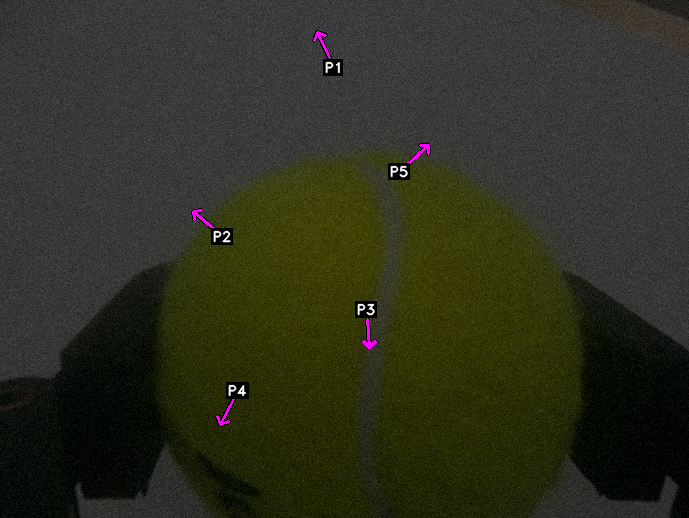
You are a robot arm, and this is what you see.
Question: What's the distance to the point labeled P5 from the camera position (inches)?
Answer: ~10.0 in

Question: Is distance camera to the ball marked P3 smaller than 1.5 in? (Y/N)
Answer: N

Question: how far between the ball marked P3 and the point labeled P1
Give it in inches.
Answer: ~11.3 in

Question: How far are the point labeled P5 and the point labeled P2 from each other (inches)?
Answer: ~4.8 in

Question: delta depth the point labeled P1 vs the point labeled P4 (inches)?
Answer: ~9.5 in

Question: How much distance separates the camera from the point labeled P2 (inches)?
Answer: ~8.4 in

